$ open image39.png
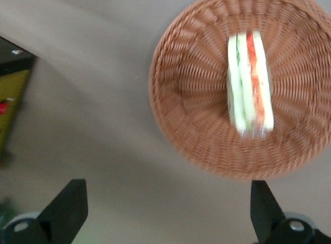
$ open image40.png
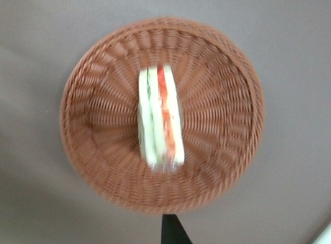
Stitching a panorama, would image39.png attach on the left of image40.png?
yes
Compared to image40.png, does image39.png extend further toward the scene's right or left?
left
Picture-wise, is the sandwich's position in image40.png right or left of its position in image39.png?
left
